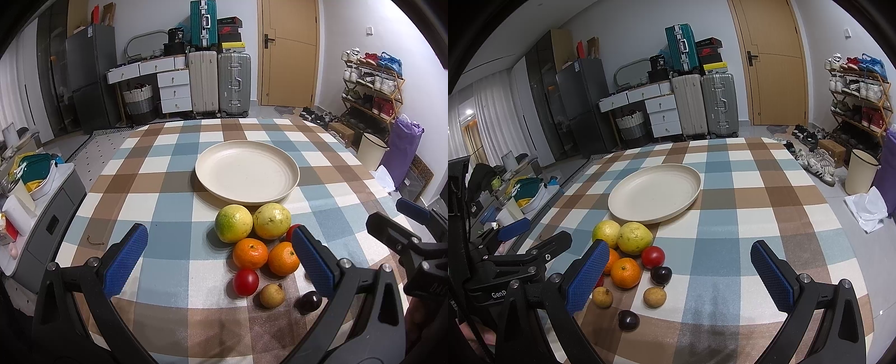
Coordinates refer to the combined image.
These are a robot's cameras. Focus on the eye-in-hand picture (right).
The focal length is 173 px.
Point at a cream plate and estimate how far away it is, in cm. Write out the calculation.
Location: (632, 201)
Endpoints: (607, 203), (700, 185)
Apparent size = √((700 − 607)² + (203 − 185)²) = 95 px
Actual size ≈ 19.3 cm
Depth = focal length × actual size ÷ apparent size = 173 × 19.3 ÷ 95 = 35.1 cm
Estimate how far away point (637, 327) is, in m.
0.153
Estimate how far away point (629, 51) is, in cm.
178.0
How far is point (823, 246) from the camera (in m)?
0.183
